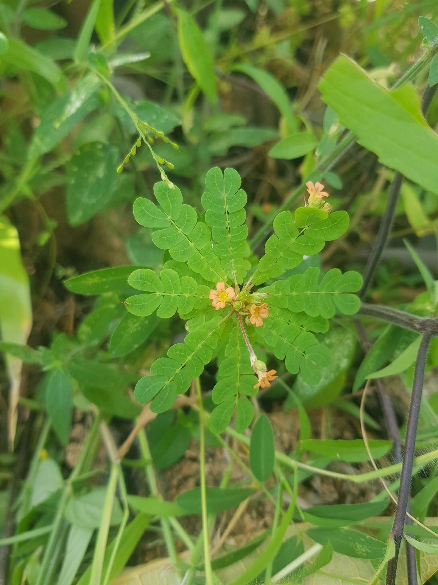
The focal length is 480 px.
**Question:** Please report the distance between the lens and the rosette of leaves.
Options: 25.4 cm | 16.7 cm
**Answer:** 16.7 cm

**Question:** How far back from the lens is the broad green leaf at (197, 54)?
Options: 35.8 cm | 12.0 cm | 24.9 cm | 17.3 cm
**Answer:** 24.9 cm

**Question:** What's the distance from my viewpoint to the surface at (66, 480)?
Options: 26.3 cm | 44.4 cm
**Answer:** 26.3 cm

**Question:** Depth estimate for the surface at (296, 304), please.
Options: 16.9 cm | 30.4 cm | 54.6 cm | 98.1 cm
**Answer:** 16.9 cm

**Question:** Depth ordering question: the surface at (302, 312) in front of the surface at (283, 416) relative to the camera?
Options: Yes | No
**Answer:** Yes

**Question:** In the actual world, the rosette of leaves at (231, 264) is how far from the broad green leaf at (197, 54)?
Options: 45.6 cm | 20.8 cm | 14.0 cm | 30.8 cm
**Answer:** 14.0 cm

